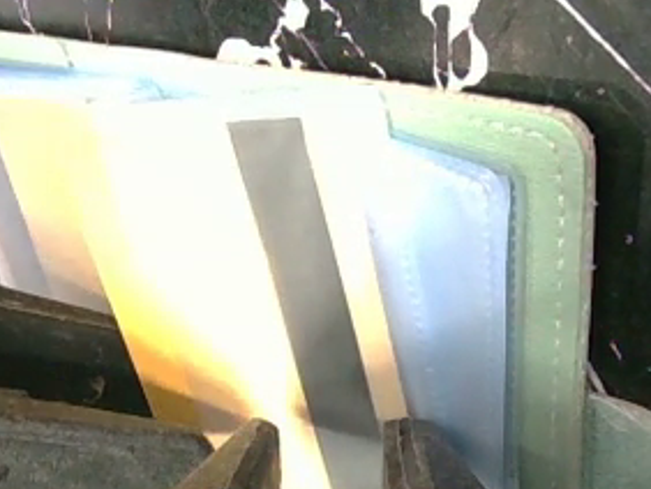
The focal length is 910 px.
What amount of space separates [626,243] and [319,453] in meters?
0.071

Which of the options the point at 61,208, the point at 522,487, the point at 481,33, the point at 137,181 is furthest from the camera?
the point at 61,208

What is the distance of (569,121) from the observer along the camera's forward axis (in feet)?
0.351

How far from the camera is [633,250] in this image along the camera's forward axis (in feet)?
0.370

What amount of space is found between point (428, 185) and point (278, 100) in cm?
2.7

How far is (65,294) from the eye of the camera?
0.633 feet

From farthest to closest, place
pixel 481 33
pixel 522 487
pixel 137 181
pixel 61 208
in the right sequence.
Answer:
pixel 61 208, pixel 137 181, pixel 522 487, pixel 481 33

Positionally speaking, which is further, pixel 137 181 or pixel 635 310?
pixel 137 181

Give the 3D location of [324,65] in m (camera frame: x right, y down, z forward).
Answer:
(0.000, -0.025, 0.134)

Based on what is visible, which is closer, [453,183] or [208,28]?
[453,183]

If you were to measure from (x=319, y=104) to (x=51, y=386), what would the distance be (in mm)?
81

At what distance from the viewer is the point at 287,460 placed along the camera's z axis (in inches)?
6.52

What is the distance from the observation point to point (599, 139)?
0.361 feet

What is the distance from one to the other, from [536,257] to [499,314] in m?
0.011

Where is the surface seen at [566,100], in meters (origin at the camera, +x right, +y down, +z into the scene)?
(0.029, -0.017, 0.111)

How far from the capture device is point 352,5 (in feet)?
0.415

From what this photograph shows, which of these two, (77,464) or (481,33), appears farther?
(77,464)

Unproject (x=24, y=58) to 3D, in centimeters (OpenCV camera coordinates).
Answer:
(-5.7, -3.5, 17.9)

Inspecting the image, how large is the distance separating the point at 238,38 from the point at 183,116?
1.5 centimetres

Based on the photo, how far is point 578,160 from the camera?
0.107 m

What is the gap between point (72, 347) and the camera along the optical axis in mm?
171

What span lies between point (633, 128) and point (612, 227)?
0.044 feet

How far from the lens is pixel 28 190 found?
18.5cm
